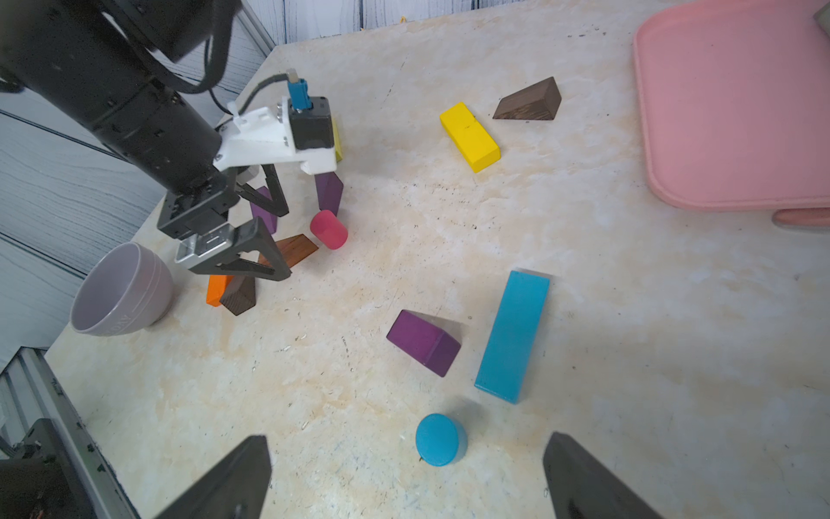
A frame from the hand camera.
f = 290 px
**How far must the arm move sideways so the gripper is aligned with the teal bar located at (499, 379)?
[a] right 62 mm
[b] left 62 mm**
a

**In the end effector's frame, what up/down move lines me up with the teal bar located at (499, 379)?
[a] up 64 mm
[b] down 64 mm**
b

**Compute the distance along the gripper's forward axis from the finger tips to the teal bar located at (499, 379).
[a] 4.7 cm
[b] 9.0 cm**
b

